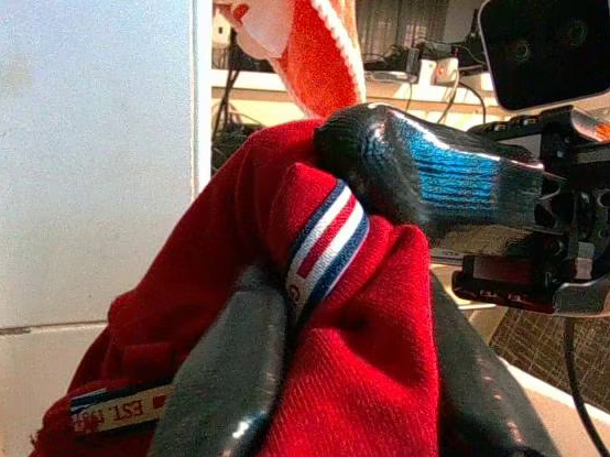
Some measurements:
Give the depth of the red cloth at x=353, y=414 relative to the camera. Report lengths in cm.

5.5 centimeters

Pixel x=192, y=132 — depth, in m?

0.241 meters

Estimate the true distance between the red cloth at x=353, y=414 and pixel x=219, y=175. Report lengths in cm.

6.5 centimeters

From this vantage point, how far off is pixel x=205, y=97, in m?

0.240 meters

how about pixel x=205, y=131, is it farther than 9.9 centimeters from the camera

Yes

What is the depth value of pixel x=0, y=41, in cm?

19.4 centimeters

